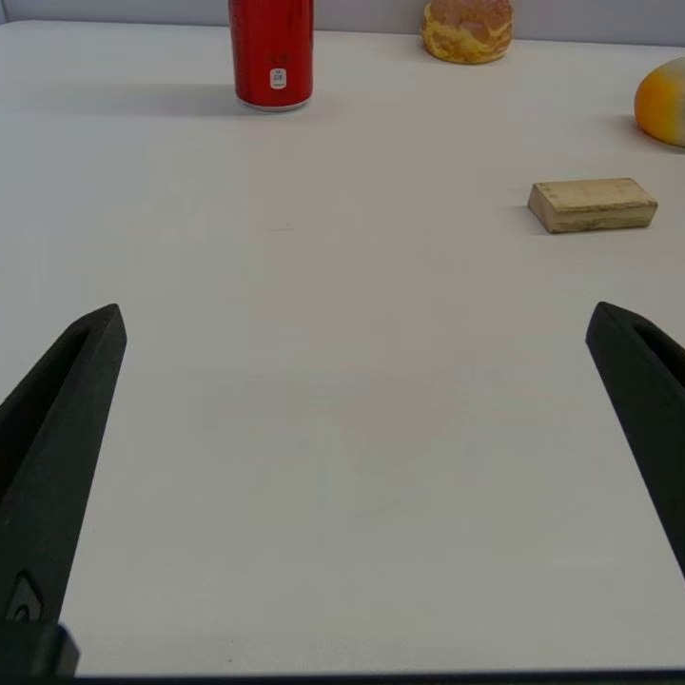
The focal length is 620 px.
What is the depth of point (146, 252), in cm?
31.4
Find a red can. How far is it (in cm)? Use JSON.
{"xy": [273, 87], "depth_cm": 42.7}
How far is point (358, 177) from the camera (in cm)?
37.9
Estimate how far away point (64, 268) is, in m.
0.303
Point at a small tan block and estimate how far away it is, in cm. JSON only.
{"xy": [602, 203], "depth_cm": 33.2}
